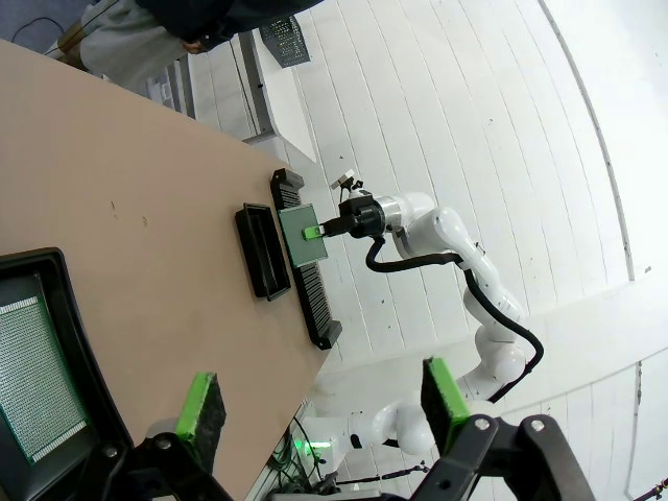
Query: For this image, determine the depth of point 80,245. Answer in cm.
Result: ~31.1 cm
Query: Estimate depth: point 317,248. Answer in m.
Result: ~0.759 m
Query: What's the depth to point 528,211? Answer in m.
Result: ~1.952 m
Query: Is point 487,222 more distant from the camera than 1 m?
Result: yes
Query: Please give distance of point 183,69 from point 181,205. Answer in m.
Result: ~2.241 m
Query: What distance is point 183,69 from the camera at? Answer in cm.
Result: ~222.4 cm
